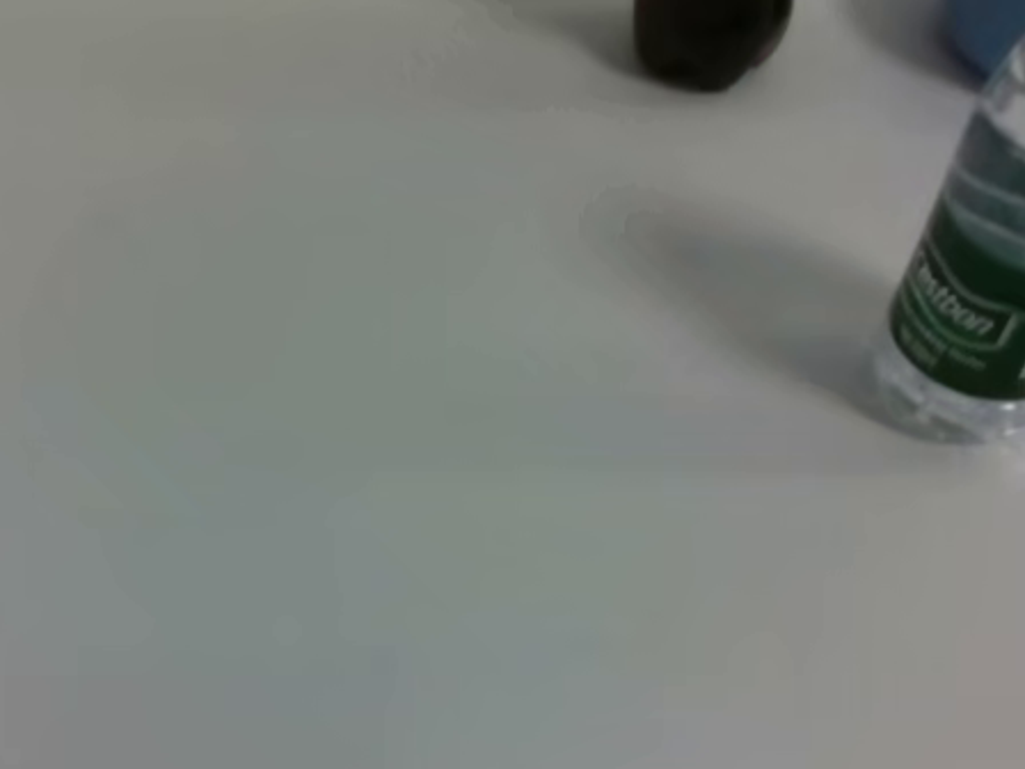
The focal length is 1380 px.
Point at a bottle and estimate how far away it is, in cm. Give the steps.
Position in the image: (714, 1)
Opposite edges: (634, 17), (788, 17)
Size in pixels = 788 - 634 = 154 px
Physical size: about 5.4 cm
Distance from the camera = focal length * physical size / size in pixels = 1380 * 5.4 / 154 = 48.4 cm
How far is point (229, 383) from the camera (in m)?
0.411
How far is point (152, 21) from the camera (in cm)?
52.6
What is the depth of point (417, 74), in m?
0.513
